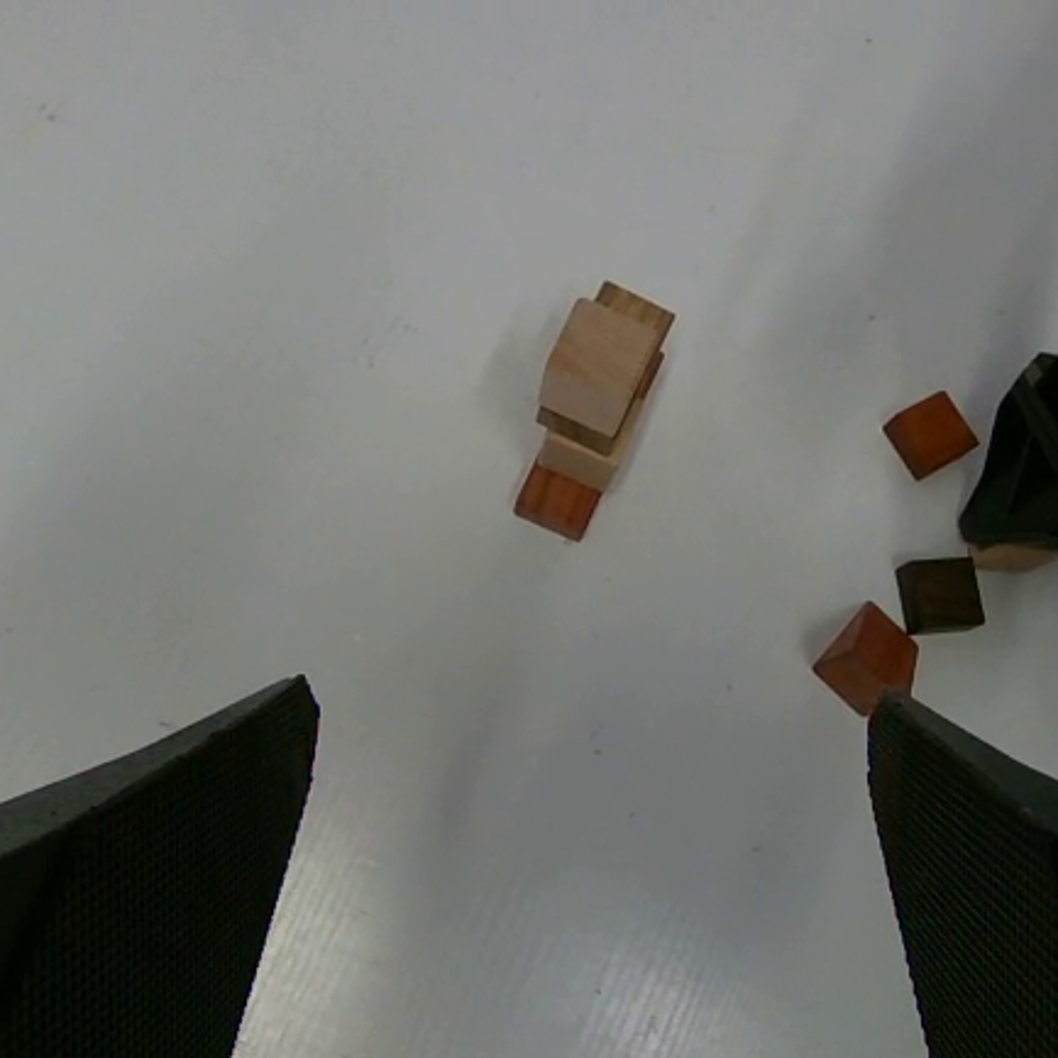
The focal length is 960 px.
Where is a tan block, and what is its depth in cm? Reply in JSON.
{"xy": [604, 353], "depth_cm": 31.5}
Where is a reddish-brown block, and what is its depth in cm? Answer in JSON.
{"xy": [555, 502], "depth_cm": 38.0}
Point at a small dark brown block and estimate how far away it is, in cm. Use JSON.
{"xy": [939, 592], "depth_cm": 40.1}
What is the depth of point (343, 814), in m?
0.347
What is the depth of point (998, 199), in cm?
47.9
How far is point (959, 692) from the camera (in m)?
0.406
